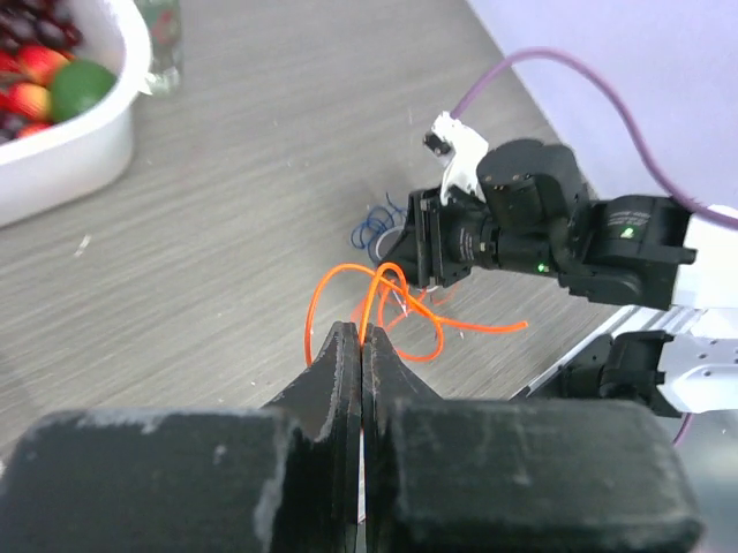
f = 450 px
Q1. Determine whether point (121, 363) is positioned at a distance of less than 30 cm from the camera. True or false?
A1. False.

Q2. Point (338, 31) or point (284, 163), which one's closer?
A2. Point (284, 163), by the look of it.

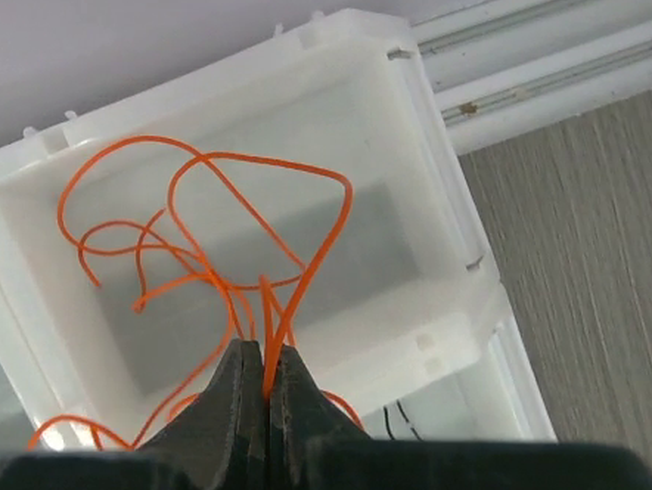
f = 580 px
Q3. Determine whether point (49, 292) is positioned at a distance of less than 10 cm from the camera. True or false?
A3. False.

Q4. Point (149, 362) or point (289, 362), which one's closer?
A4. Point (289, 362), by the look of it.

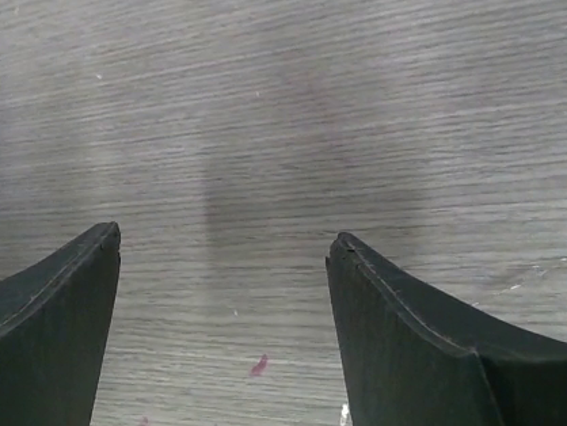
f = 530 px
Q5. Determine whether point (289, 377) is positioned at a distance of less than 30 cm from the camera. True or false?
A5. True.

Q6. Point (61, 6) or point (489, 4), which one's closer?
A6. Point (489, 4), by the look of it.

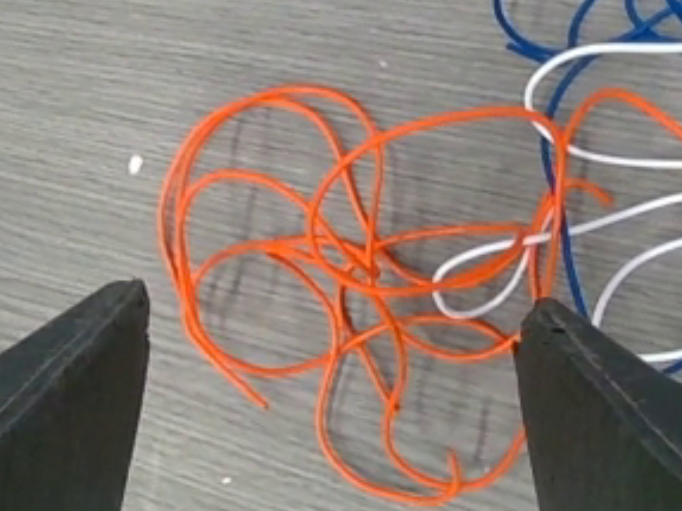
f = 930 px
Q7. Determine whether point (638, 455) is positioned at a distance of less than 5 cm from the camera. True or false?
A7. False.

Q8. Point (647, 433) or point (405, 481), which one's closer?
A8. Point (647, 433), by the look of it.

